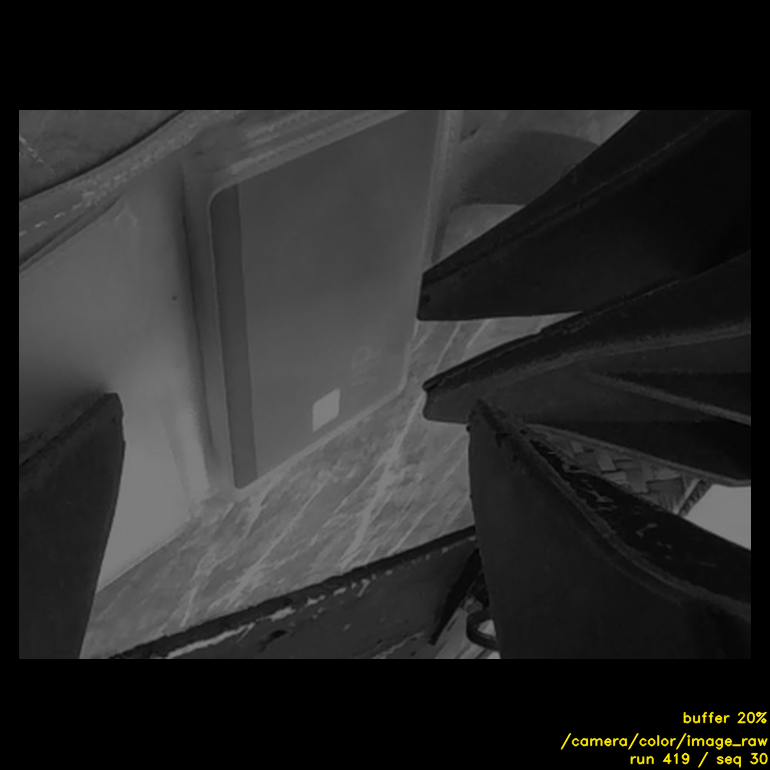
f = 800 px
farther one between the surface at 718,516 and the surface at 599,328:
the surface at 718,516
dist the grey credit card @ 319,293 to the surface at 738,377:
92 mm
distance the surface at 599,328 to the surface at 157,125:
96 mm
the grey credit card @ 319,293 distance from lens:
168 mm
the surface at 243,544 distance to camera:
241 mm
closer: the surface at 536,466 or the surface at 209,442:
the surface at 536,466
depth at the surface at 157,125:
128 mm
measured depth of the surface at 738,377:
178 mm
